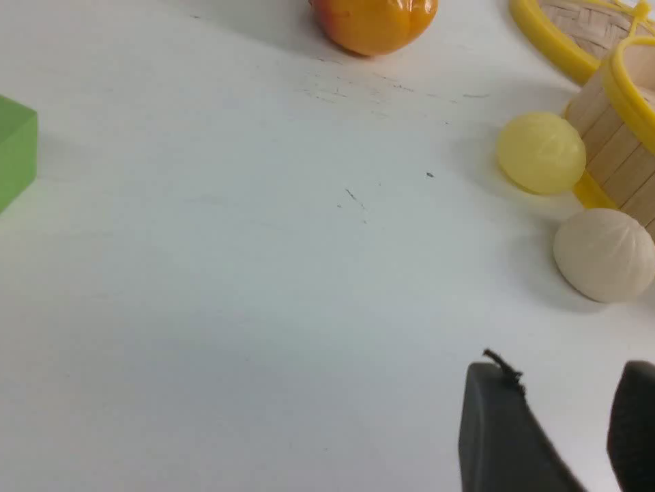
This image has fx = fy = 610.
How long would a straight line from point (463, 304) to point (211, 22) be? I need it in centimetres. It comes to 22.9 cm.
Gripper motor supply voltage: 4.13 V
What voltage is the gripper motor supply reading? 4.13 V
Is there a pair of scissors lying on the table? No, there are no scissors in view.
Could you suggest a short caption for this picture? A gripper hovers over a pale tabletop with a basket and several colorful objects around the edges.
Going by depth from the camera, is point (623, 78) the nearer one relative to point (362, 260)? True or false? false
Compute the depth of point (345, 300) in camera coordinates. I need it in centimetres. 26.3 cm.
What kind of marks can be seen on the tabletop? The pale surface has a few small dark scuffs and scratches.
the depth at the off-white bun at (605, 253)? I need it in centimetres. I'd say 31.1 cm.
